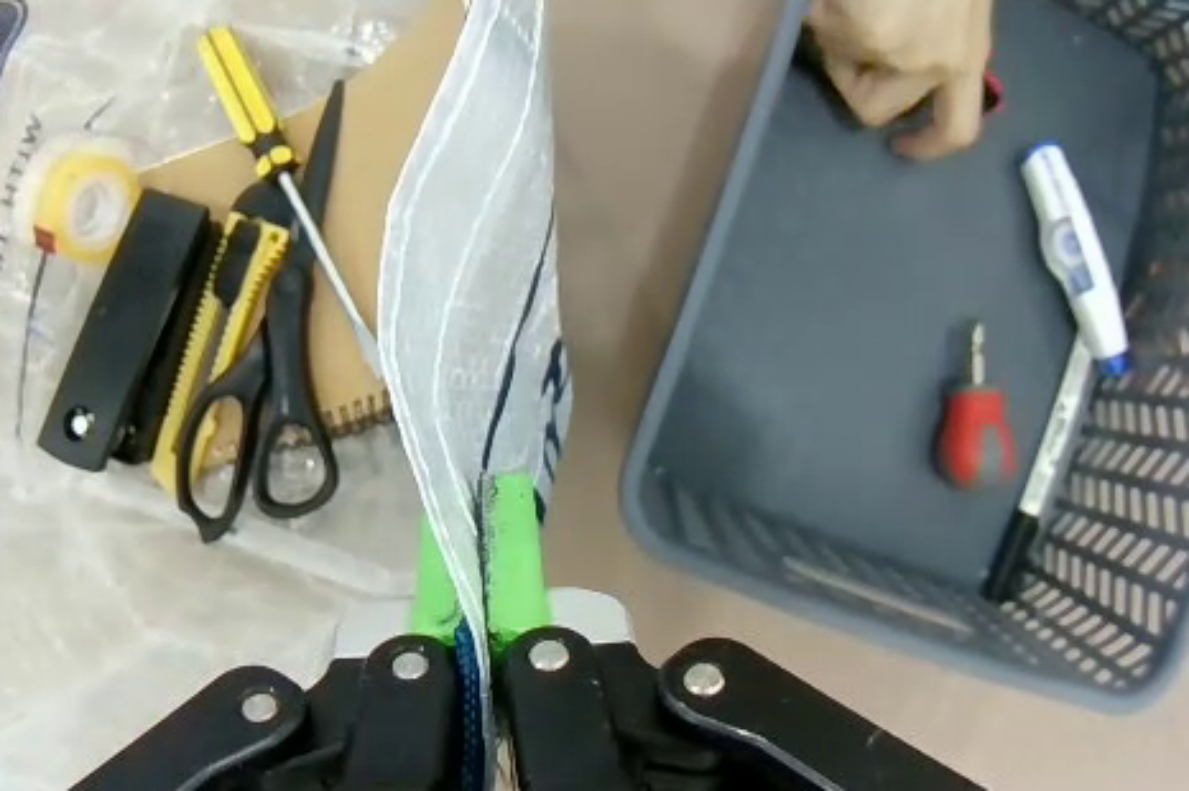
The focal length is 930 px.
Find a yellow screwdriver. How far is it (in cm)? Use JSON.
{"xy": [253, 100], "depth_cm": 33.4}
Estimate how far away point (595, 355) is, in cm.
39.6
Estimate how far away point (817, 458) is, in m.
0.380
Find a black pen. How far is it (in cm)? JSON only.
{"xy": [1039, 483], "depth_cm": 36.2}
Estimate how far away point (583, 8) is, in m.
0.416
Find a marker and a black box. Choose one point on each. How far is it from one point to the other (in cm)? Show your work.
Marker: at (1072, 253), depth ~ 35.1 cm
Black box: at (126, 330), depth ~ 33.7 cm
Offset across the image ~ 40.1 cm
Depth offset = 35.1 - 33.7 = 1.4 cm
Total distance = sqrt(offset across the image**2 + depth offset**2) = sqrt(40.1**2 + 1.4**2) = 40.1 cm
